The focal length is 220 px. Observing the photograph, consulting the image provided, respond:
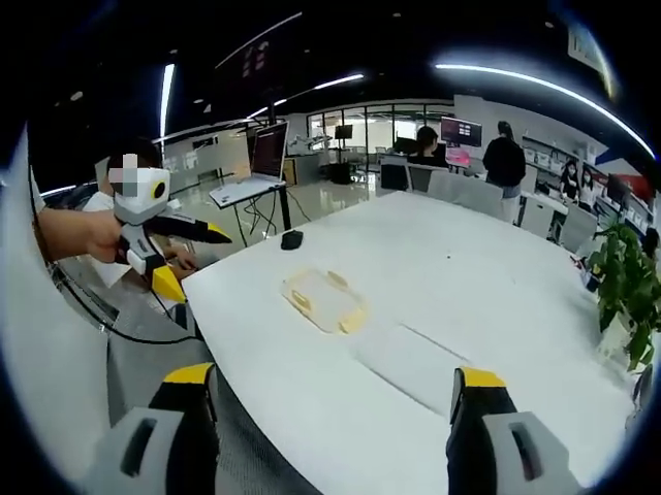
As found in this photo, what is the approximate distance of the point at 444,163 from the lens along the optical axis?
4.775 feet

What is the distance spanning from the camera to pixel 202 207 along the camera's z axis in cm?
382.3

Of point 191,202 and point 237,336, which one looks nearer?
point 237,336

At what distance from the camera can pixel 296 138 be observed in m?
4.875

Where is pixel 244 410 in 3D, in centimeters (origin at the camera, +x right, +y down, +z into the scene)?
(-12.7, 21.6, 24.3)

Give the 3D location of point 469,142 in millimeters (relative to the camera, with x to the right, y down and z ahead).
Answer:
(1770, -1536, 2075)

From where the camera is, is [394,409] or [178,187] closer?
[394,409]

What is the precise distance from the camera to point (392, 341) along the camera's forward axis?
334 mm

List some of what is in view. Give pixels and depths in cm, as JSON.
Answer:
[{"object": "container", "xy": [323, 301], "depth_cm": 43.0}, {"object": "lid", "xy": [413, 366], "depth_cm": 28.9}, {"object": "laptop", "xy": [271, 153], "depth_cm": 79.6}]

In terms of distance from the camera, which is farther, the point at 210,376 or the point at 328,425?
the point at 328,425

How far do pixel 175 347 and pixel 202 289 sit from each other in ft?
0.783

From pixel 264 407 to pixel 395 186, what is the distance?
4203 millimetres

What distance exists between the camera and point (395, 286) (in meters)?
0.459

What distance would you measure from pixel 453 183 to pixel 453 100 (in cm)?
414.1

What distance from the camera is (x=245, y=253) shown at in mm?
628

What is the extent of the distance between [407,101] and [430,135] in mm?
3613

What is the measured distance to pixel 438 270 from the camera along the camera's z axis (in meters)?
0.498

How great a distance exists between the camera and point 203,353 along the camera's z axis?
31.8cm
